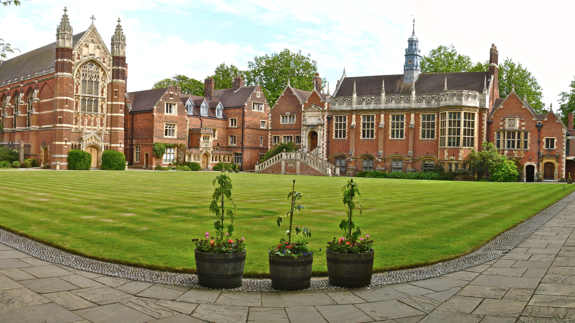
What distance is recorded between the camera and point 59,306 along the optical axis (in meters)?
6.12

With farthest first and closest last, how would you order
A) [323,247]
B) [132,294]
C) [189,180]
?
[189,180] > [323,247] > [132,294]

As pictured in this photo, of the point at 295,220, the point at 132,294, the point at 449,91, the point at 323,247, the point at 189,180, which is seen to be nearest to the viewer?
the point at 132,294

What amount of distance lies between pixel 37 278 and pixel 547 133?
46021mm

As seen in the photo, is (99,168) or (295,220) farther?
(99,168)

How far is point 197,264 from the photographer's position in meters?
7.25

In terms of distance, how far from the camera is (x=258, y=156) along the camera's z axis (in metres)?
61.8

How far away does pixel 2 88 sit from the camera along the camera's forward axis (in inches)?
2392

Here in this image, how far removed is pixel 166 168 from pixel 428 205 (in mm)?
39963

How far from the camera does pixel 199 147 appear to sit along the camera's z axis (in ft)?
187

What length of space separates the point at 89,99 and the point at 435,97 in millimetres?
37780

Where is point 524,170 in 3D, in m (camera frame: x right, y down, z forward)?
(22.35, 0.87, 44.09)

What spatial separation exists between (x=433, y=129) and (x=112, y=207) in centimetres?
3767

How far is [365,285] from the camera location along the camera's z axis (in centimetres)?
748

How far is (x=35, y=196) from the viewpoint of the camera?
17344 millimetres

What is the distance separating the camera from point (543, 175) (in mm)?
44031

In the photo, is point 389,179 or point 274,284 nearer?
point 274,284

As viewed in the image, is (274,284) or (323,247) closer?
(274,284)

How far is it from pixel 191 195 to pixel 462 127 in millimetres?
32661

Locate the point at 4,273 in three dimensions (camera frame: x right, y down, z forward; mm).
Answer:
(-4584, 1824, 7562)

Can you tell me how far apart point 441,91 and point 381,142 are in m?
7.78

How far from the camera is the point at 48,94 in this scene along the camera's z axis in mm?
52219

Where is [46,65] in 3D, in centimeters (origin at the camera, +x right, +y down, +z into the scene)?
(-2811, -1124, 5441)
